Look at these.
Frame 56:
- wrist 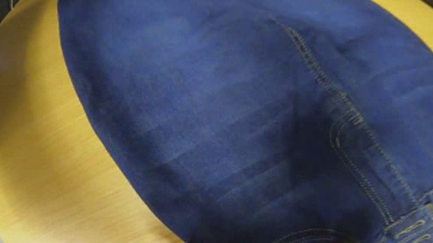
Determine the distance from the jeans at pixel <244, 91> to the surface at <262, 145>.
I'd say 4.4 centimeters.
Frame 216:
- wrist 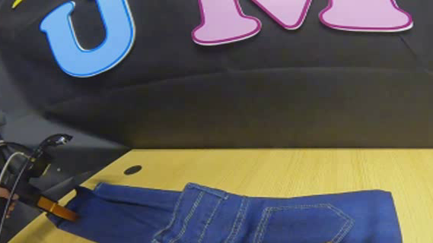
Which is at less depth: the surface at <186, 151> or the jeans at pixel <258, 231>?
Looks like the jeans at pixel <258, 231>.
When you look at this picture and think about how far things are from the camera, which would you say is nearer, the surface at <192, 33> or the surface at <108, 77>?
The surface at <192, 33> is nearer the lens.
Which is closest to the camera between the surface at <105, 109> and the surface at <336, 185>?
the surface at <336, 185>
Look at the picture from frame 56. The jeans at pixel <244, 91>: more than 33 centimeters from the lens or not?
no
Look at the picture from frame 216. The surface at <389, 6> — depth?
The depth is 27.7 centimeters.
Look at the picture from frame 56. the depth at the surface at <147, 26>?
Maybe 18.4 centimeters.
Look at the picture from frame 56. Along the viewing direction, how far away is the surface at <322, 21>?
Approximately 18.7 centimeters.
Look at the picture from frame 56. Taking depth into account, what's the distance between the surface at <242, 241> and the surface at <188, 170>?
Best guess: 6.4 centimeters.
